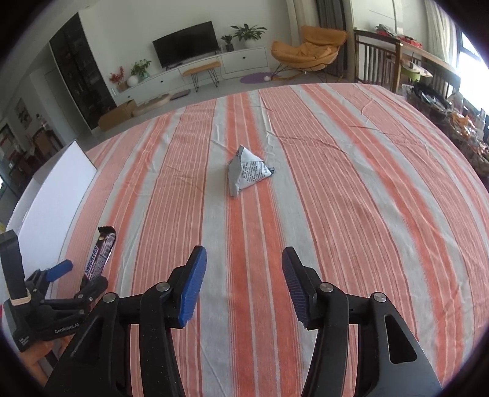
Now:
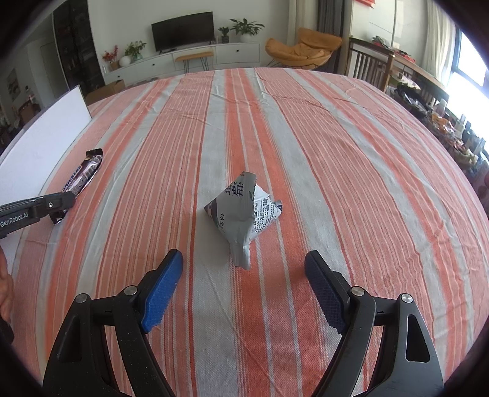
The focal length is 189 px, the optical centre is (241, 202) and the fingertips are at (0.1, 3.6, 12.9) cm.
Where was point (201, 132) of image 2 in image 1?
[201, 209]
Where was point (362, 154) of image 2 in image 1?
[380, 221]
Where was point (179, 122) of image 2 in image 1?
[178, 190]
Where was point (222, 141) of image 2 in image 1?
[222, 223]
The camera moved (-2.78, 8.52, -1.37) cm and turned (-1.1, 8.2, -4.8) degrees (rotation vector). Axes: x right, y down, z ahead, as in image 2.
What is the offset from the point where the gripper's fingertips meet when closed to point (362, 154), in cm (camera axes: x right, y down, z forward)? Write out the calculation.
Same point in image 1: (380, 221)
Lens distortion: too large to triangulate
Depth ≈ 18.9 cm
Right of the camera ≈ 14.6 cm
Down from the camera ≈ -5.8 cm
Offset = (right, down, depth) - fingertips = (14.6, -5.8, 18.9) - (0.1, 3.6, 12.9) = (14.5, -9.4, 6.0) cm
Between the fingers? no
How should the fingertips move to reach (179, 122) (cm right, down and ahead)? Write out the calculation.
Same point in image 1: (178, 190)
Lens distortion: too large to triangulate
Depth ≈ 24.2 cm
Right of the camera ≈ -8.8 cm
Down from the camera ≈ -11.4 cm
Offset = (right, down, depth) - fingertips = (-8.8, -11.4, 24.2) - (0.1, 3.6, 12.9) = (-8.9, -15.0, 11.3) cm
Between the fingers? no
